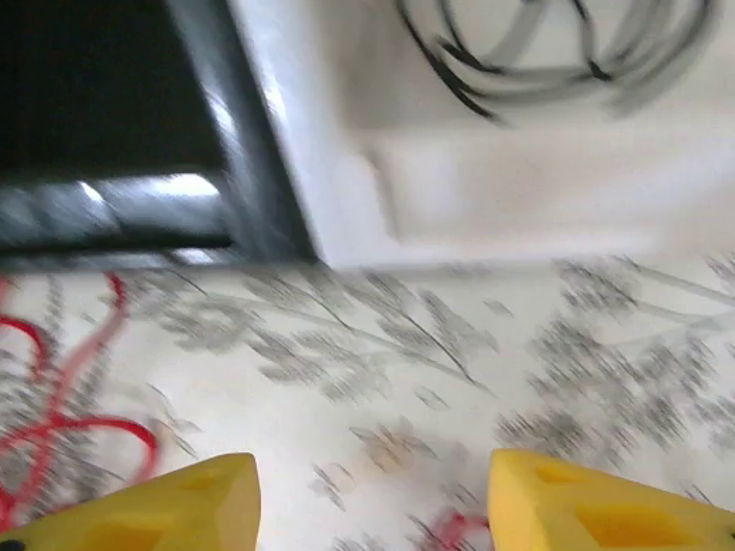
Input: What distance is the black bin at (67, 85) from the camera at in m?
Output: 0.168 m
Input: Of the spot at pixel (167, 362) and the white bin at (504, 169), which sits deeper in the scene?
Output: the spot at pixel (167, 362)
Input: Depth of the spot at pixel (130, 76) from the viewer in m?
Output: 0.162 m
